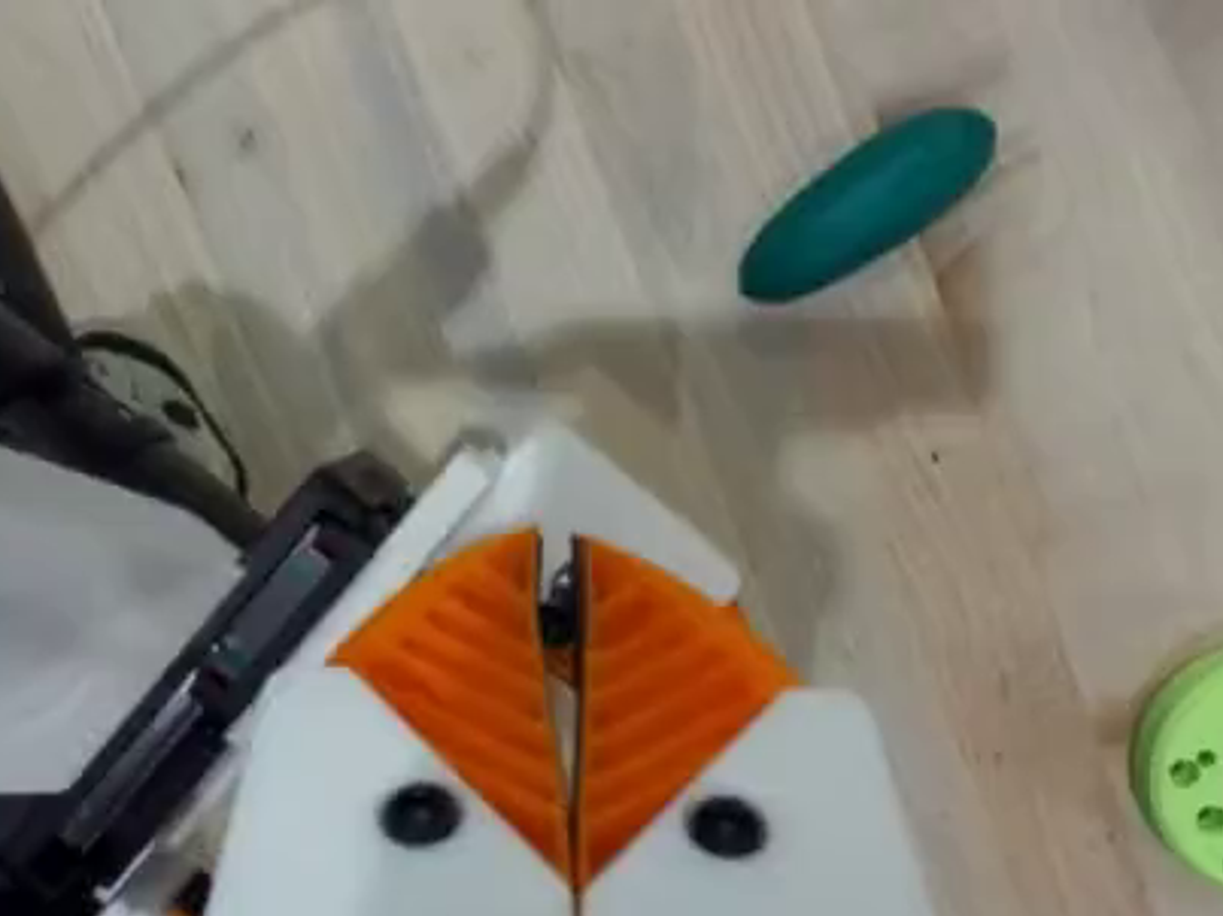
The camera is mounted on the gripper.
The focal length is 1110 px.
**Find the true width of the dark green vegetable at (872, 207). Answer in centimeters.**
approximately 3.5 cm

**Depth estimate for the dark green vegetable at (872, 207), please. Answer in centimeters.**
approximately 34.7 cm

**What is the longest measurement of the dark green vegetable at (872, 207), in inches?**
approximately 3.6 in

